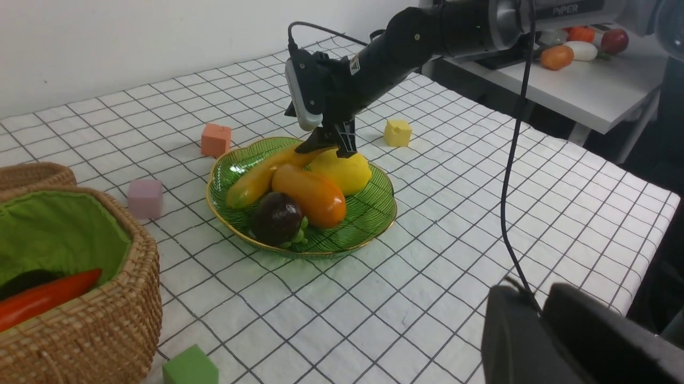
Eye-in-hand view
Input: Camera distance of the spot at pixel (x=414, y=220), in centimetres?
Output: roughly 71.0 cm
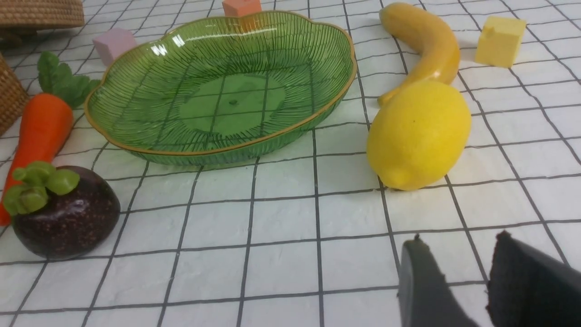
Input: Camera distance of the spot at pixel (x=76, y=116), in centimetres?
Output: roughly 42.7 cm
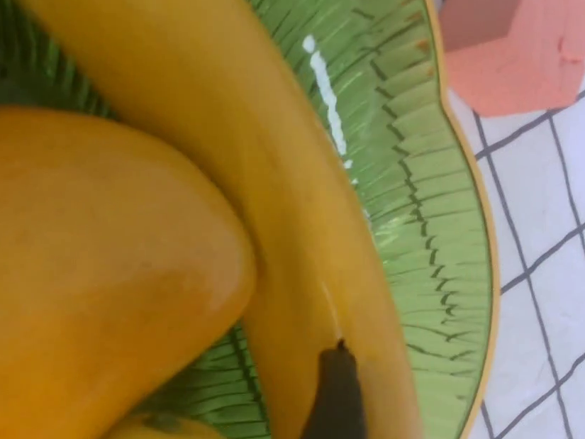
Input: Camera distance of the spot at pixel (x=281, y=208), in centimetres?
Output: roughly 11.6 cm
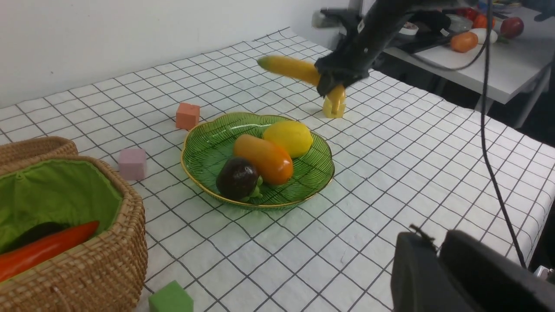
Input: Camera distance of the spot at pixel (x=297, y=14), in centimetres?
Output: roughly 129.3 cm
